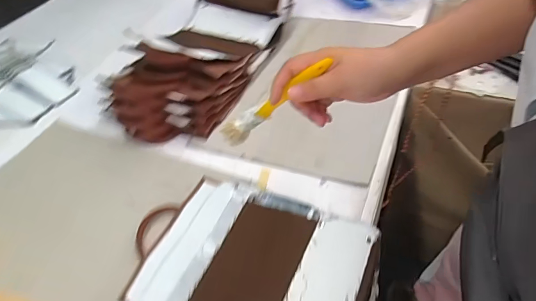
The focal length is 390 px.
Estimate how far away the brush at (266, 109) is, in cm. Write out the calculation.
Opposite edges: (223, 137), (332, 62)
Physical span across the line of sight ≈ 14.5 cm
Apparent span = √((332 - 223)² + (137 - 62)²) = 132 px
Distance from the camera = focal length × physical span / apparent span = 390 × 14.5 / 132 = 42.8 cm
